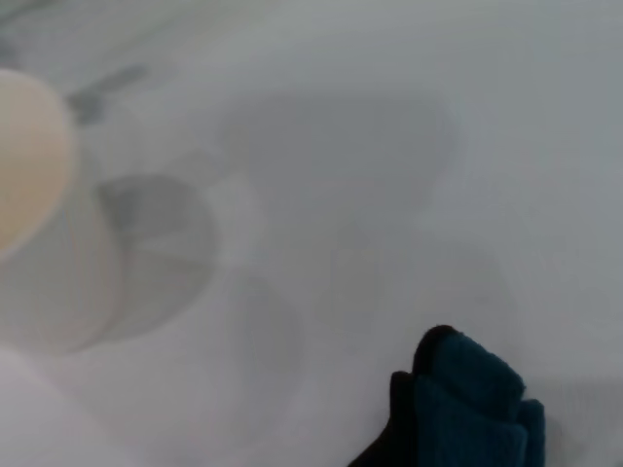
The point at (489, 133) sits 11.1 inches from the camera.
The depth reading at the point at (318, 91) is 11.6 inches.
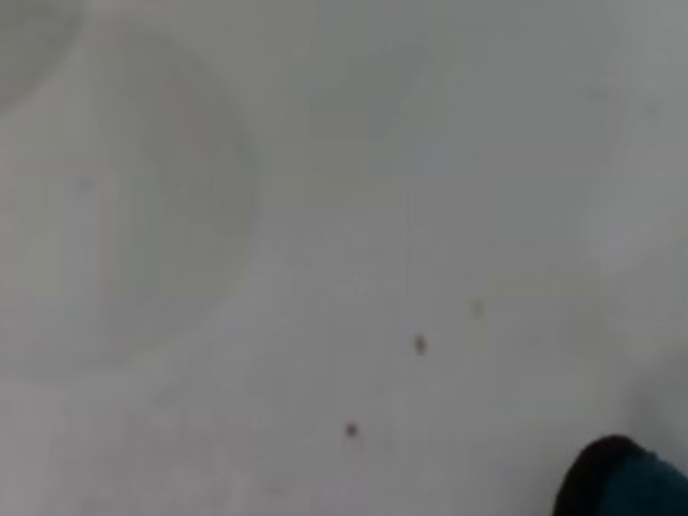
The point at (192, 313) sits 9.0 inches from the camera.
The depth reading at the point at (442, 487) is 8.7 inches.
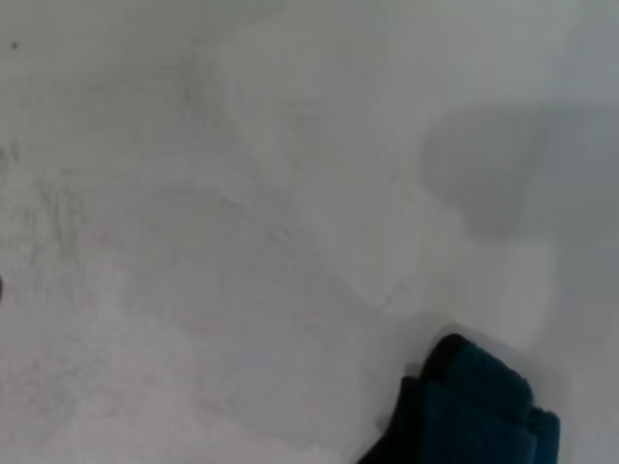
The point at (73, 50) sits 10.0 inches from the camera.
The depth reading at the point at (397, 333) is 9.6 inches.
